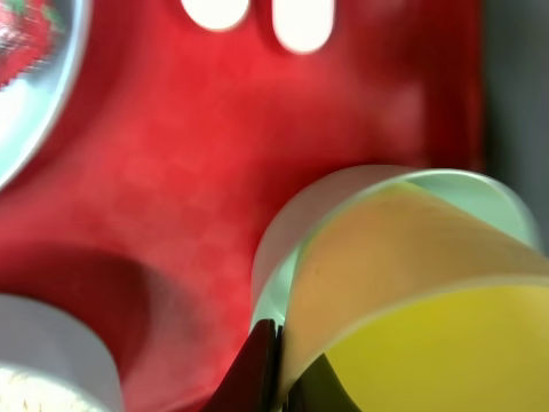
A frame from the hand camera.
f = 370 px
For this image, is the camera closer to the spot at pixel [212, 300] or not, when compared with the spot at pixel [398, 342]? -> nope
what is distance of the spot at pixel [371, 39] to the camera
Tell me briefly. -> Around 5.4 in.
camera to the spot at pixel [267, 88] distance pls
Answer in a sentence. -> The depth is 5.3 in.
Which is more close to camera, the spot at pixel [34, 139] or the spot at pixel [93, 271]? Tell me briefly. -> The spot at pixel [34, 139].
Estimate how far the spot at pixel [398, 342] lies from the spot at pixel [486, 101] in the physical scene. Tell me briefly. -> Best guess: 4.4 in.
Let me know the depth of the spot at pixel [486, 101]. Tell me briefly. -> Maybe 6.3 in.
